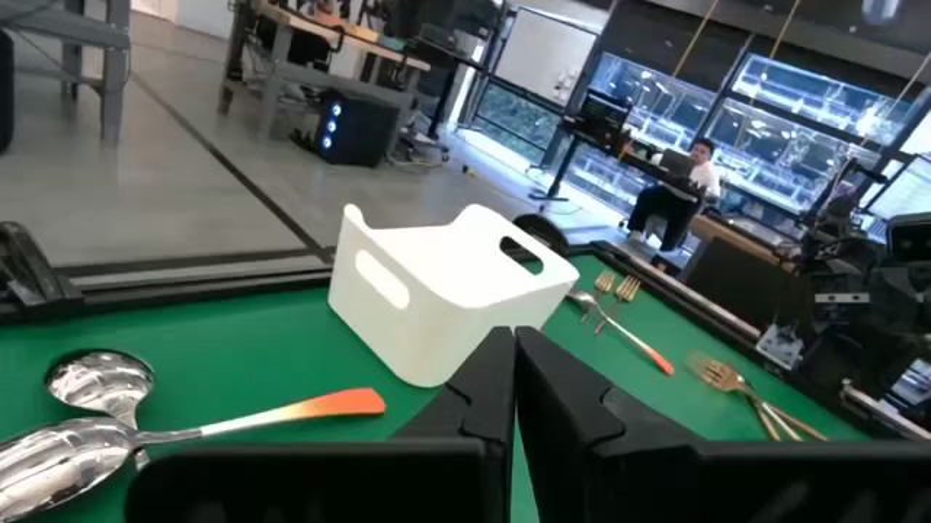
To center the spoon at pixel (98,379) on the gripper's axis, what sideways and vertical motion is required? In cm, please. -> left: 19.9; down: 7.9
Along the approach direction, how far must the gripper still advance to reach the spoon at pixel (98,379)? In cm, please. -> 10.5
